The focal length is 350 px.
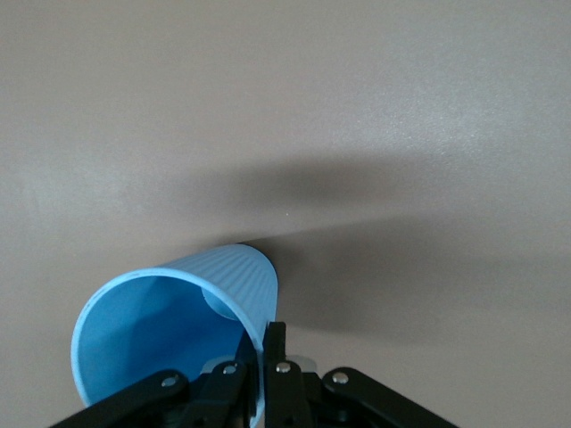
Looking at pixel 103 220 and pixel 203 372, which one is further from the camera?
pixel 103 220

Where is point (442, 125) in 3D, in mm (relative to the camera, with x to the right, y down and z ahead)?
(91, -53, 202)

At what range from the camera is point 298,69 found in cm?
21.6

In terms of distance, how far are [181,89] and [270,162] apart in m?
0.081

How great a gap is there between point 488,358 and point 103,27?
1.129 ft

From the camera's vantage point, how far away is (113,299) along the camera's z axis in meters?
0.155

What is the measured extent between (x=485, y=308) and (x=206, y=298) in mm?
183

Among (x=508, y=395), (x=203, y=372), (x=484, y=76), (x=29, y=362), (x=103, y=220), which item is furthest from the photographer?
(x=29, y=362)

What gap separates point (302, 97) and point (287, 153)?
0.120 feet

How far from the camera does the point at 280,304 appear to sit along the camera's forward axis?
0.247 meters

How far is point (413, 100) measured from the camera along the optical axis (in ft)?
0.668

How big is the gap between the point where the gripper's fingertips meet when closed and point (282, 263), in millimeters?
82

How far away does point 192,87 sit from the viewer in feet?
0.771

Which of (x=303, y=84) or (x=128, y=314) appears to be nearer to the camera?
(x=128, y=314)

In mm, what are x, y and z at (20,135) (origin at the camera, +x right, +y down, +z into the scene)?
(-216, -64, 276)

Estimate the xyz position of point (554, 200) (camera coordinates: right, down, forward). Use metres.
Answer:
(0.152, -0.009, 0.195)

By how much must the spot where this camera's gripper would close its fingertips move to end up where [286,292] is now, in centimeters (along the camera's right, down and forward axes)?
(1.0, -0.5, 8.1)

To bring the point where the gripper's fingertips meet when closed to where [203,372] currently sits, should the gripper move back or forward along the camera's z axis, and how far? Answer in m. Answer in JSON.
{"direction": "back", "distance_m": 0.034}

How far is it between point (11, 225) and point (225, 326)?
214mm

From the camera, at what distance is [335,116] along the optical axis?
216mm

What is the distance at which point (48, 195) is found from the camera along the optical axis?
27.9 centimetres

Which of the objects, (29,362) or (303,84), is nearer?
(303,84)

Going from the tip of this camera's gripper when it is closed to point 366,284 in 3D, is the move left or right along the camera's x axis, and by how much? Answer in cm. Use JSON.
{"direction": "right", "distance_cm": 6.3}

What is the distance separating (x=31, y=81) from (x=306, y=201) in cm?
23.4

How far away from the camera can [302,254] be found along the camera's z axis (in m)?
0.237

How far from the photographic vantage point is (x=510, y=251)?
0.205m

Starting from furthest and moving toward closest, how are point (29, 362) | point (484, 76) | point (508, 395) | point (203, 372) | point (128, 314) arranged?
point (29, 362) → point (508, 395) → point (484, 76) → point (128, 314) → point (203, 372)
